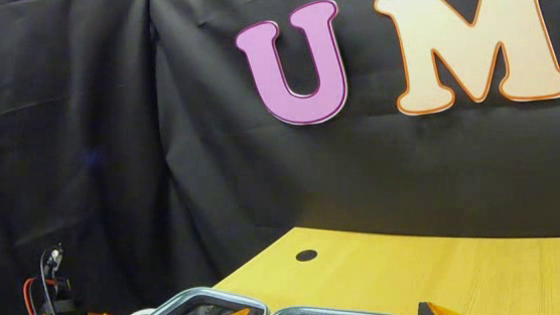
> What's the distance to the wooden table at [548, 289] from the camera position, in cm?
Roughly 39.0 centimetres.
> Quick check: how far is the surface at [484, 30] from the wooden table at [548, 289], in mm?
Roughly 612 millimetres.
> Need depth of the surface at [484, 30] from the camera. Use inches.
Roughly 21.0 inches.
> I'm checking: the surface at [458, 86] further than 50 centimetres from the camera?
Yep.
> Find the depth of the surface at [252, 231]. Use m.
Roughly 1.063 metres.
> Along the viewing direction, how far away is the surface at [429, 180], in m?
Roughly 0.679 metres.
